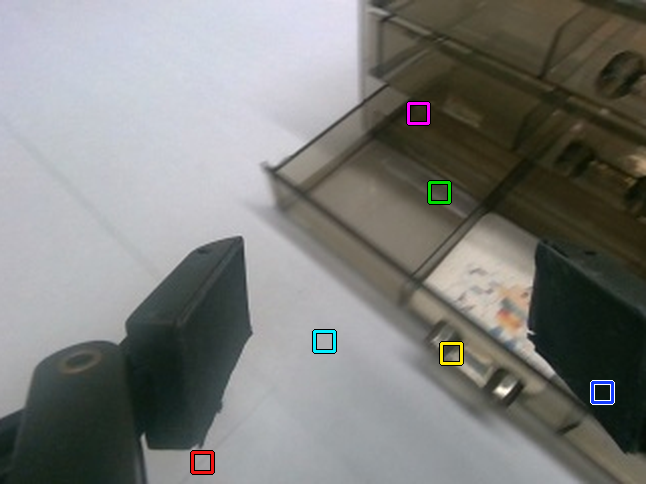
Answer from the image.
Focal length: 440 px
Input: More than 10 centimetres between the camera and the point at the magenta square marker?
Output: yes
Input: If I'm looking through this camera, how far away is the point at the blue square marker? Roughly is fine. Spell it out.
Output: seven centimetres
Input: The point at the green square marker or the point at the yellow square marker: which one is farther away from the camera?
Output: the point at the green square marker
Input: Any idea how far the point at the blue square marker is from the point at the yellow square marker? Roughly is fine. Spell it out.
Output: eight centimetres
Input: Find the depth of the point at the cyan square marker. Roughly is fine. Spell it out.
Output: seventeen centimetres
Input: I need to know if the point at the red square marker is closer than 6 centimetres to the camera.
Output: no
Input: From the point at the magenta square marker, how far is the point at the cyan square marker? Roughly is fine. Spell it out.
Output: thirteen centimetres
